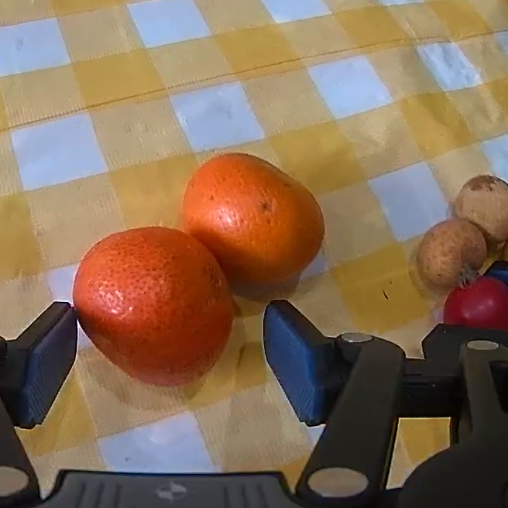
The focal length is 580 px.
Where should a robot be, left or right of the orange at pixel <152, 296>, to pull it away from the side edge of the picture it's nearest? right
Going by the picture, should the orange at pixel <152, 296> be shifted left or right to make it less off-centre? right
